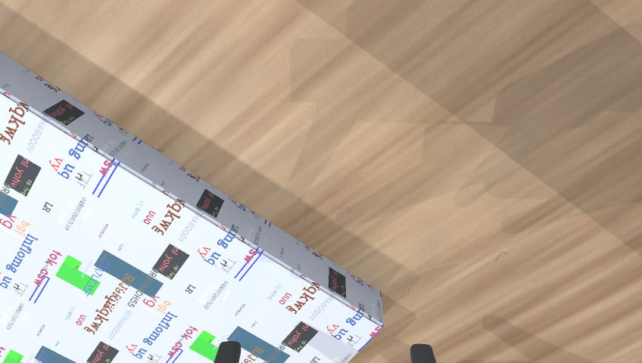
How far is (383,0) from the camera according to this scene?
15.9 cm

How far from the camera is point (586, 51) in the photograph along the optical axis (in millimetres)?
163

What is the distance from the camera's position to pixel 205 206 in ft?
0.575

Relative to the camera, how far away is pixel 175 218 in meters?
0.172

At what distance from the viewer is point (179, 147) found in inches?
7.19

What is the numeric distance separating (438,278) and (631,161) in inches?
3.19

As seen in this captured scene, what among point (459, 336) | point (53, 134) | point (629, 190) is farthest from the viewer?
point (459, 336)

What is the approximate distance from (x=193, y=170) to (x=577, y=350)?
175 mm

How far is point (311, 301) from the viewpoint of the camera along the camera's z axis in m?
0.184

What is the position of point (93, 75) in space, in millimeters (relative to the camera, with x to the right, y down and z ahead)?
(-77, -36, 172)

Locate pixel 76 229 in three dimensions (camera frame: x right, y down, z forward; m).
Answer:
(-0.084, 0.017, 0.175)

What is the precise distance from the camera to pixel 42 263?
0.596 feet

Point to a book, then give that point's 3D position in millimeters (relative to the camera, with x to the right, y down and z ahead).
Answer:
(148,252), at (-60, 25, 178)

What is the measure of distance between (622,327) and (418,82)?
5.40 inches

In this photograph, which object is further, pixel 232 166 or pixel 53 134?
pixel 232 166

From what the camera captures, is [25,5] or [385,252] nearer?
[25,5]

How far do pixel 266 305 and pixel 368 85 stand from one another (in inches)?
3.42

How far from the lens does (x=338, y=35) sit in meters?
0.164
